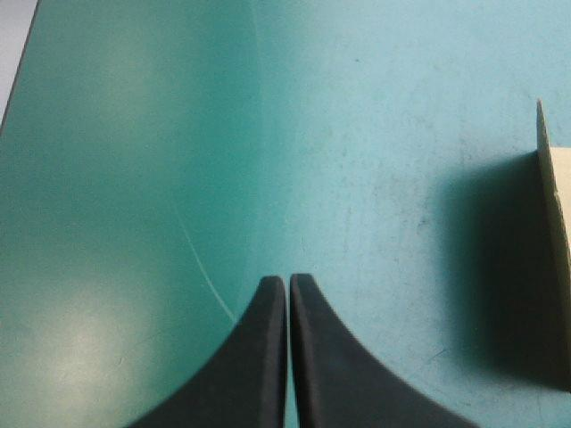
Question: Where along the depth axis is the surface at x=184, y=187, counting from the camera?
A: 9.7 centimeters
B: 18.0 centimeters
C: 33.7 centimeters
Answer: C: 33.7 centimeters

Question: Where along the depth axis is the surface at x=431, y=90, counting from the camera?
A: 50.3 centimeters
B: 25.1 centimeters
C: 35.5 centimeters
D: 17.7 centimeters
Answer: C: 35.5 centimeters

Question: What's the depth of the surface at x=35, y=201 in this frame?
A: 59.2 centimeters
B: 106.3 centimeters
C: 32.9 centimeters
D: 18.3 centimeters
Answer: C: 32.9 centimeters

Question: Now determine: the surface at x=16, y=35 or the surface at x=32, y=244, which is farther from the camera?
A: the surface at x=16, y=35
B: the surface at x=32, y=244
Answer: A: the surface at x=16, y=35

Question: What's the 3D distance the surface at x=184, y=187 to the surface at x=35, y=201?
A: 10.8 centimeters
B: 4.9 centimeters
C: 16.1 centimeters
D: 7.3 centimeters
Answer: A: 10.8 centimeters

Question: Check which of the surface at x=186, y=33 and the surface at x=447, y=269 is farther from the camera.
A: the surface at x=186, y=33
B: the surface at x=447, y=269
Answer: A: the surface at x=186, y=33

